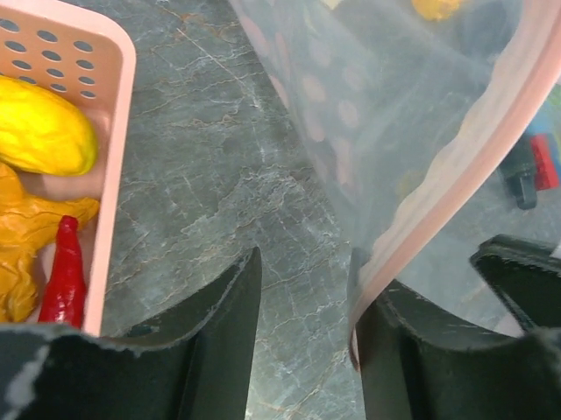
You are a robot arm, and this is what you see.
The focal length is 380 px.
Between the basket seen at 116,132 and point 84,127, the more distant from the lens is point 84,127.
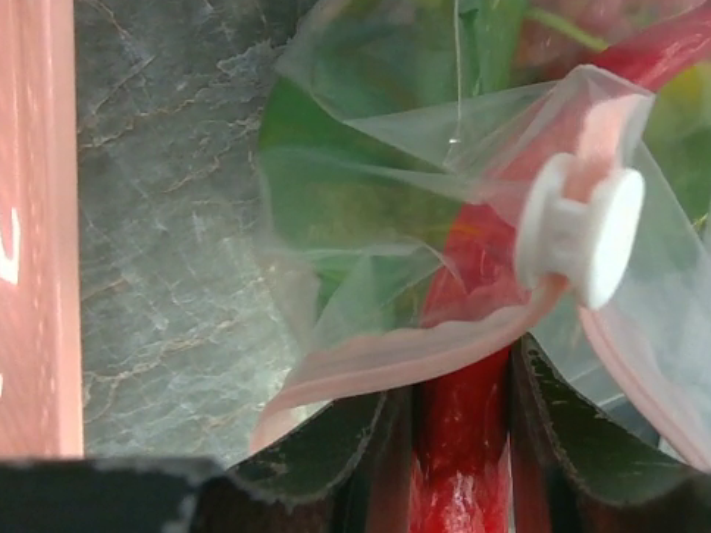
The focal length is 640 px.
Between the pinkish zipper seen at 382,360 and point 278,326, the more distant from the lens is point 278,326.
